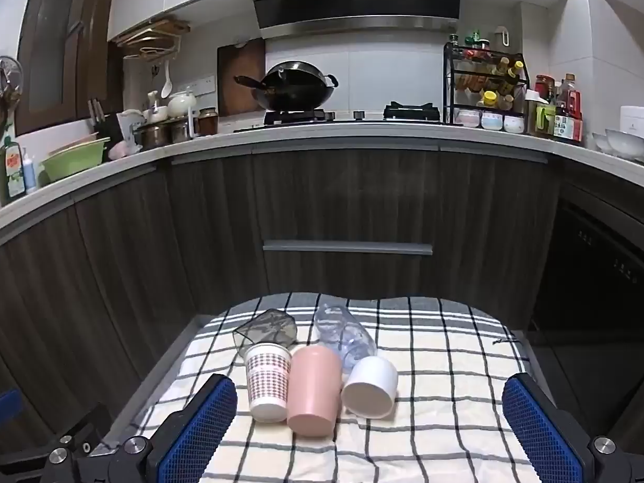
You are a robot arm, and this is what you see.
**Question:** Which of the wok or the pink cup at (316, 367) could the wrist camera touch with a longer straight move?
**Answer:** The wok

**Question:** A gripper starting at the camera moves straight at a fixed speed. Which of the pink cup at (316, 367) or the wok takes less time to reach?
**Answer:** The pink cup

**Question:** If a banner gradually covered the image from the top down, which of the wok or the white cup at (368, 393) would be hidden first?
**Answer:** The wok

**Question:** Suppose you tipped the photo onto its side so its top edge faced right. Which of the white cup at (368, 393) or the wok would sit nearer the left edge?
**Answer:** The white cup

